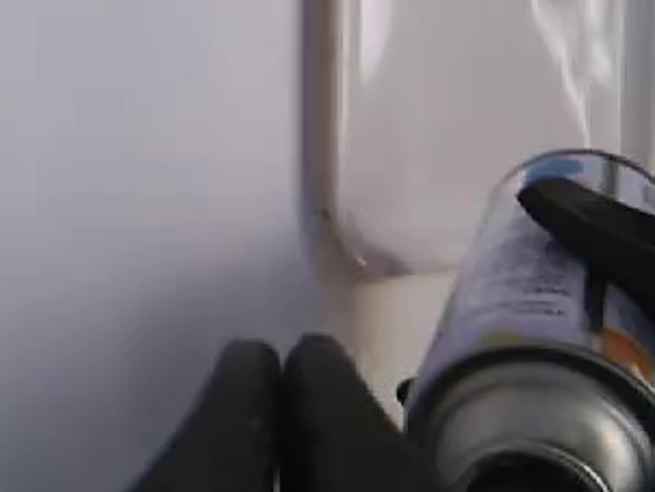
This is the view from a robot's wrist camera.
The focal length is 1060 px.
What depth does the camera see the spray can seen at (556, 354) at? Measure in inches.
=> 8.5 in
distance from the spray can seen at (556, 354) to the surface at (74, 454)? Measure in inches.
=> 5.7 in
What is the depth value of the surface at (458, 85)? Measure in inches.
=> 15.3 in
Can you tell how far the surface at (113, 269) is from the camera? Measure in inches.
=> 11.8 in
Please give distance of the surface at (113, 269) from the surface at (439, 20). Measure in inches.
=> 6.1 in
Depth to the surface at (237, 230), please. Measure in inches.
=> 12.9 in
